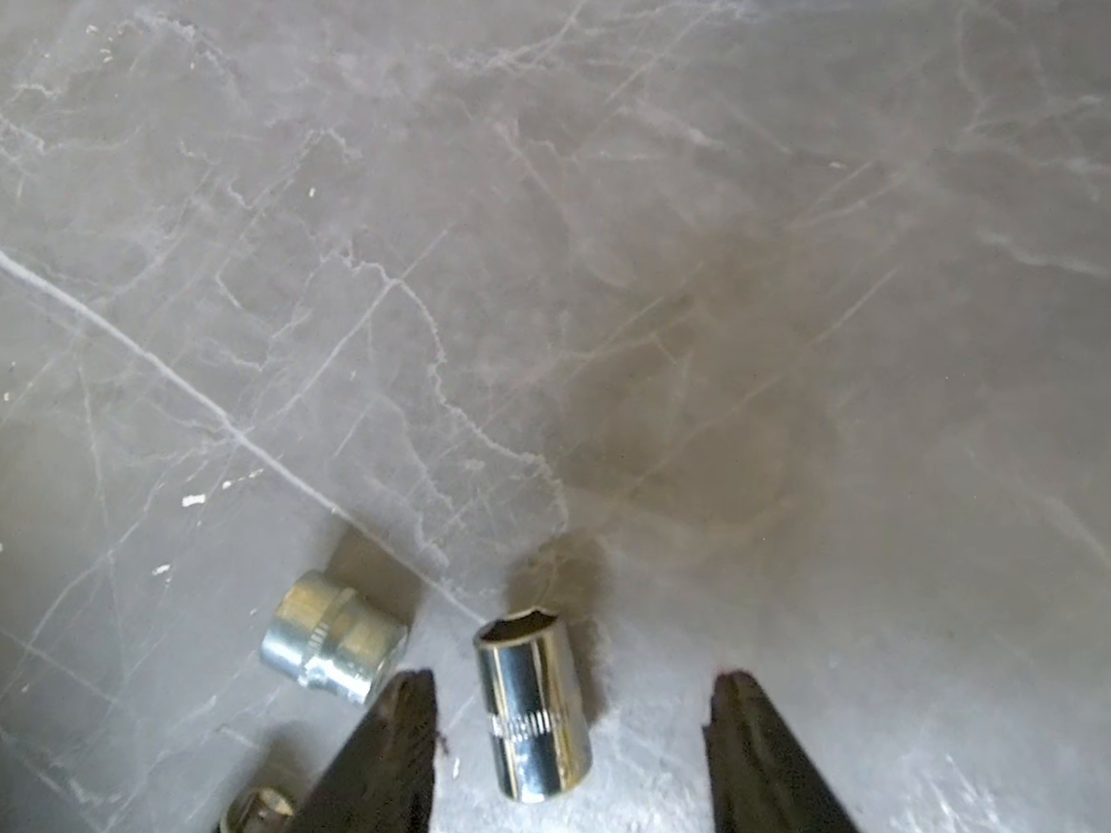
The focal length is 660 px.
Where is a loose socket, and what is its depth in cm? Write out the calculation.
Position in the image: (531, 748)
Edges: (488, 714), (583, 697)
Apparent span = sqrt((583 - 488)**2 + (714 - 697)**2) = 97 px
True span ~ 1.8 cm
Depth = focal length * true span / apparent span = 660 * 1.8 / 97 = 12.2 cm
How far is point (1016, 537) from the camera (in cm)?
11.3
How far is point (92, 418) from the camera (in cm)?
15.8
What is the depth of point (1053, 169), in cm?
11.4
